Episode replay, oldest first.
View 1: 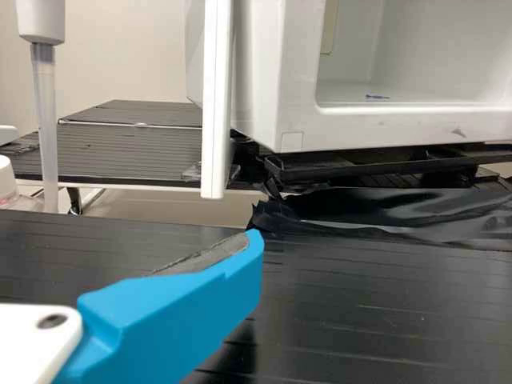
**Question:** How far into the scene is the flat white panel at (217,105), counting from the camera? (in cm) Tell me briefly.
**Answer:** Roughly 27.7 centimeters.

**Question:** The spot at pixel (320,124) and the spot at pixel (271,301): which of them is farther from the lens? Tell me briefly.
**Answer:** That's the spot at pixel (320,124).

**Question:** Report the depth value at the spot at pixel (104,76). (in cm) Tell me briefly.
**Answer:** I'd estimate 111.5 centimeters.

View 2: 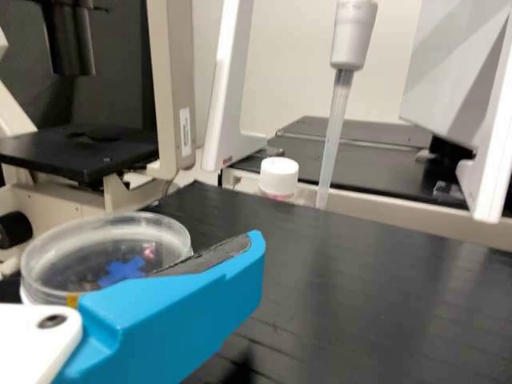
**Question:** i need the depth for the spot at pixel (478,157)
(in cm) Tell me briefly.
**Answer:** The spot at pixel (478,157) sits about 32.8 centimeters away.

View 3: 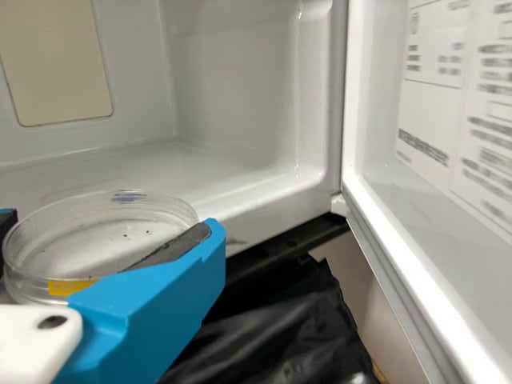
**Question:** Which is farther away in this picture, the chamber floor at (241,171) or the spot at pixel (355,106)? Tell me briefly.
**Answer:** The chamber floor at (241,171) is farther.

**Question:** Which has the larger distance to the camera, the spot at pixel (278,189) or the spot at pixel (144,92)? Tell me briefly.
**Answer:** The spot at pixel (144,92) is more distant.

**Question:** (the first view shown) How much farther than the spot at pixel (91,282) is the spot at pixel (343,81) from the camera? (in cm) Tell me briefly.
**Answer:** Looks like 35.9 centimeters.

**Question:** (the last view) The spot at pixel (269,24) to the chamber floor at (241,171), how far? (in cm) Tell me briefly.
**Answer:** It comes to 13.2 centimeters.

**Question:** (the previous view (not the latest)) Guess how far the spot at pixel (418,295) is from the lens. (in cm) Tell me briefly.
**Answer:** It's 23.0 centimeters away.

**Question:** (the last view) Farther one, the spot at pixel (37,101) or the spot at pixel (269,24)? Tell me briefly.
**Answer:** That would be the spot at pixel (37,101).

